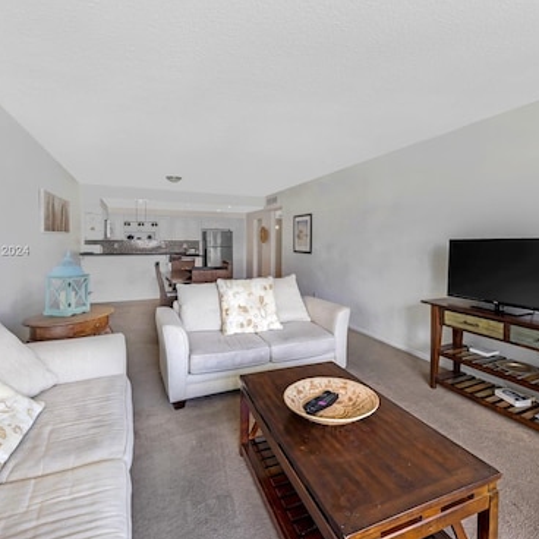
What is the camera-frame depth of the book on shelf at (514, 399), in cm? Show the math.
Edge pixels: (494, 390), (531, 406)
Real span parallel to the image plane ≈ 28.4 cm
Span in pixels = √((531 - 494)² + (406 - 390)²) = 40 px
Focal length ≈ 340 px
Depth = focal length · real span / span in pixels = 340 · 28.4 / 40 = 241.4 cm
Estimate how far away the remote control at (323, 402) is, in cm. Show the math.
Edge pixels: (305, 412), (336, 392)
Real span parallel to the image plane ≈ 16.5 cm
Span in pixels = √((336 - 305)² + (412 - 392)²) = 37 px
Depth = focal length · real span / span in pixels = 340 · 16.5 / 37 = 151.6 cm
